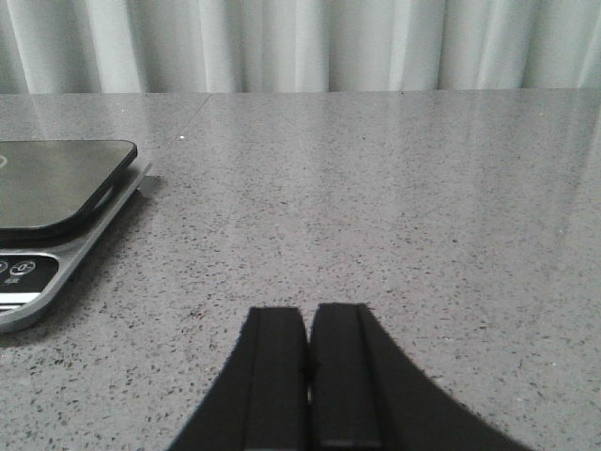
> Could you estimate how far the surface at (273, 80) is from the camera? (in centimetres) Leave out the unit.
70.1
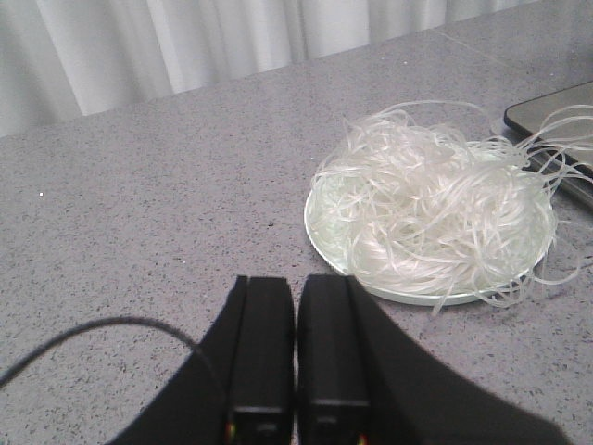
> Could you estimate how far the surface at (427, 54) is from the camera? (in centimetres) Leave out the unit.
63.6
